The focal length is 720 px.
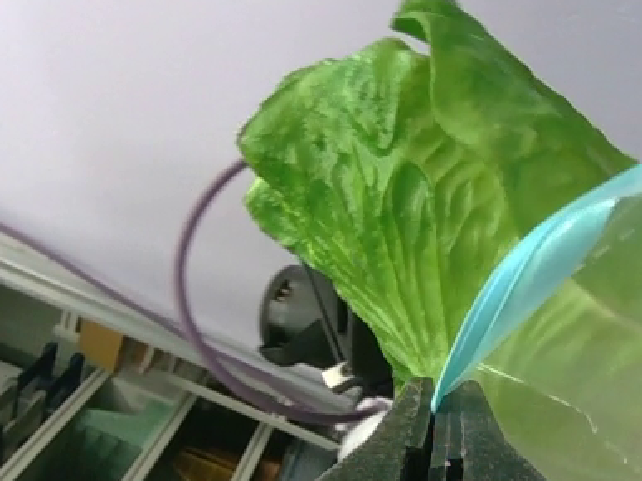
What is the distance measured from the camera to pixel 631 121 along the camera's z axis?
631mm

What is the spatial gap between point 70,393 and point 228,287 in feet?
7.00

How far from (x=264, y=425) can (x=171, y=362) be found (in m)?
0.41

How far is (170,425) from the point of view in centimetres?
264.4

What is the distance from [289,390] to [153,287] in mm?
199

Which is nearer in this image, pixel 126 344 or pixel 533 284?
pixel 533 284

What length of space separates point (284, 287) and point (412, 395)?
0.967ft

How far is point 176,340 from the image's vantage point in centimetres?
82.5

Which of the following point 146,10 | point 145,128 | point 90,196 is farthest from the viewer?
point 90,196

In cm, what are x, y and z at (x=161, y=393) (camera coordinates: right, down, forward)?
(-56.5, 56.6, 276.6)

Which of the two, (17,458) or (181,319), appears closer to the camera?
(181,319)

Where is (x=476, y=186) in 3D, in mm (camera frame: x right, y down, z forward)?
(38, -13, 172)

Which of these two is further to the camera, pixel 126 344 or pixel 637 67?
pixel 126 344

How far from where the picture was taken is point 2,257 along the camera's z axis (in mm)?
843

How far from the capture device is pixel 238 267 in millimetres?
805

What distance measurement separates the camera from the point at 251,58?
71.0 centimetres

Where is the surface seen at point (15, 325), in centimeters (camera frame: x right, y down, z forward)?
(-120.6, 35.7, 320.8)

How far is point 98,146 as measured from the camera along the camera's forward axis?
791 mm

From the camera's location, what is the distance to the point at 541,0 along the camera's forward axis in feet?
2.02

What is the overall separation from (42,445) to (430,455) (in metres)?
2.58

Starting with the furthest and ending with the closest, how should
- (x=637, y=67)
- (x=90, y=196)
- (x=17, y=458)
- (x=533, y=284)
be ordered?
(x=17, y=458) > (x=90, y=196) > (x=637, y=67) > (x=533, y=284)

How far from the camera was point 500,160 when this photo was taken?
0.17m

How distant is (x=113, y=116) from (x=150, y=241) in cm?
13.3
